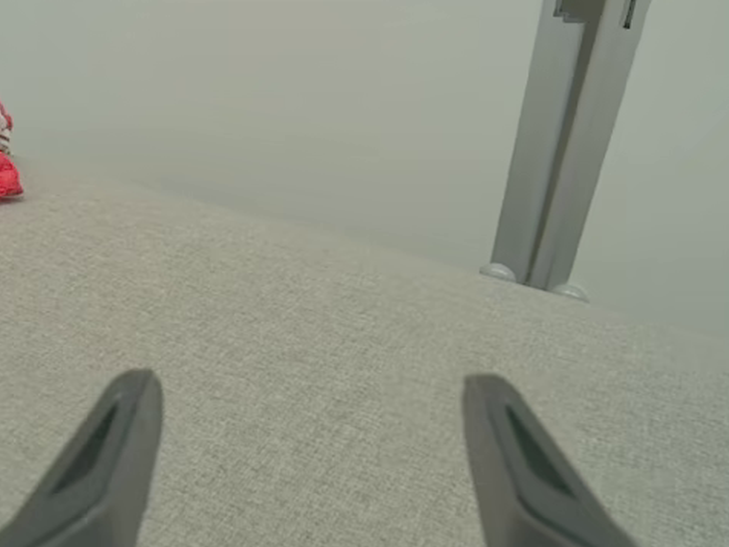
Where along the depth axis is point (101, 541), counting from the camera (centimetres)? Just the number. 7.7
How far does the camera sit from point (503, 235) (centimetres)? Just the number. 74.1
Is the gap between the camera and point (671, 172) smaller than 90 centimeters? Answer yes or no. Yes.
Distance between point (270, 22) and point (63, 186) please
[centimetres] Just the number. 31.4
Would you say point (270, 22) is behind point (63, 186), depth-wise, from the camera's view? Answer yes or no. Yes.
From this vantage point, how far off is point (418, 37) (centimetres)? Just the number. 69.5
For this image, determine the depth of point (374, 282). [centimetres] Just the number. 41.8
